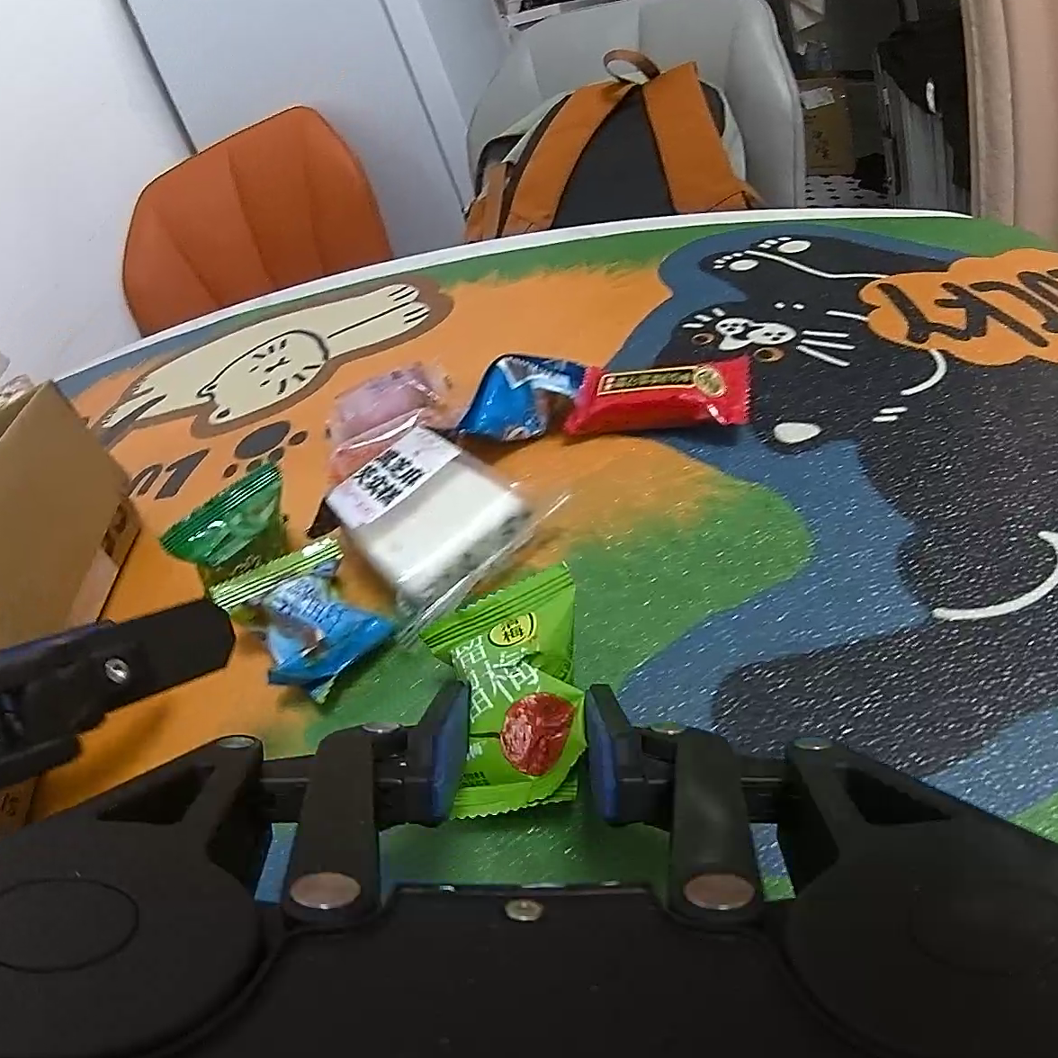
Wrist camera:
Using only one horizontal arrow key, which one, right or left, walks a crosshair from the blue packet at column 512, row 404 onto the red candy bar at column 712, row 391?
right

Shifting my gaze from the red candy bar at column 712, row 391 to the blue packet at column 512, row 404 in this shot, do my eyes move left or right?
left

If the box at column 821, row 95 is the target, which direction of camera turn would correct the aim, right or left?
right

